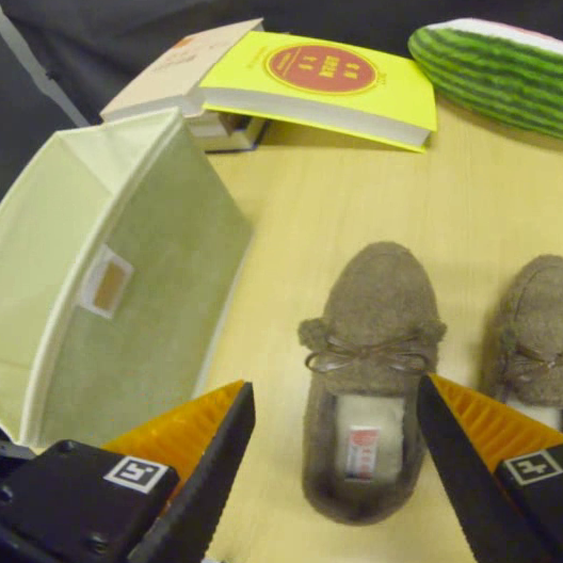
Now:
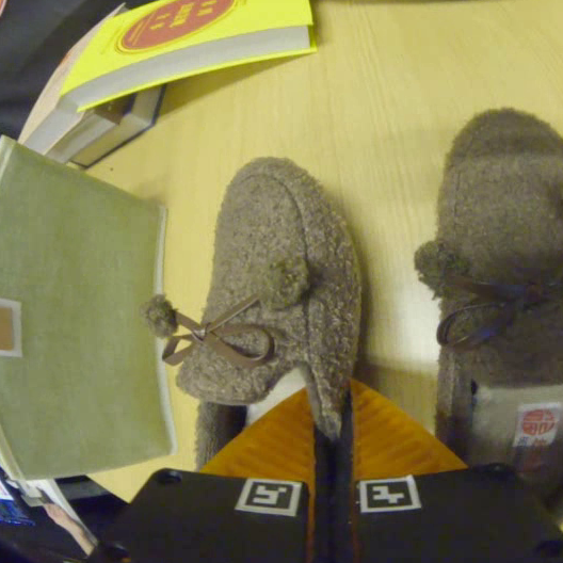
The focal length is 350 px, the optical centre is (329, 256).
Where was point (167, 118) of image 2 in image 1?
[270, 151]
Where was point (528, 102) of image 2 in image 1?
[562, 246]
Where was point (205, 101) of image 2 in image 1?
[312, 153]
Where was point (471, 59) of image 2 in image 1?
[536, 202]
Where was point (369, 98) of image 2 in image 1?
[457, 209]
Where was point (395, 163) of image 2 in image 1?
[465, 264]
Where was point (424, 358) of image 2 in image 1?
hidden
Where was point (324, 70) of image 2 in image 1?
[427, 173]
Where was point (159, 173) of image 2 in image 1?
[252, 195]
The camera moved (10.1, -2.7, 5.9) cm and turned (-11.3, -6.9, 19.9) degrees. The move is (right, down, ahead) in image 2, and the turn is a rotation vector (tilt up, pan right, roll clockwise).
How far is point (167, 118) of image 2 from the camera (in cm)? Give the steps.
In image 1: (270, 151)
Lens distortion: too large to triangulate
Depth by eye ~ 35.0 cm
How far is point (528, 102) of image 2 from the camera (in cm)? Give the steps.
In image 1: (562, 246)
Lens distortion: too large to triangulate
Depth by eye ~ 19.0 cm
